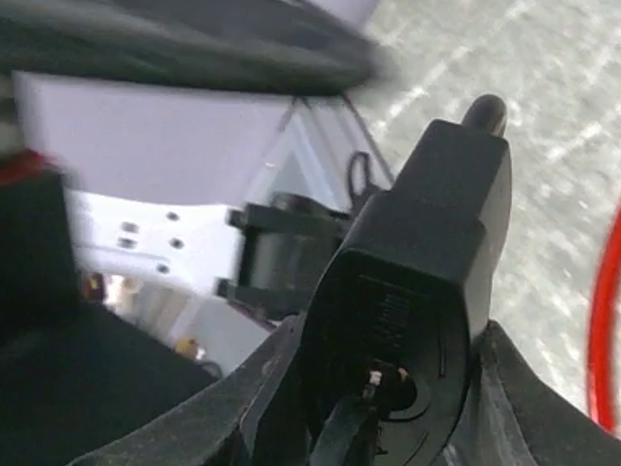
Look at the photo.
Which one is farther, camera-wise: the spot at (x=36, y=320) or the spot at (x=41, y=5)?
Answer:
The spot at (x=36, y=320)
Which one is less deep in the scene, the spot at (x=23, y=364) or the spot at (x=615, y=452)?
Answer:
The spot at (x=615, y=452)
Please tell me the depth of the spot at (x=364, y=23) as seen from the camera.
Answer:
~29.1 in
Does the spot at (x=302, y=92) sit beyond the 9 in mark from the camera?
Answer:
Nope
Can you tell how far the spot at (x=114, y=131) is from the camera?
Answer:
~30.1 in
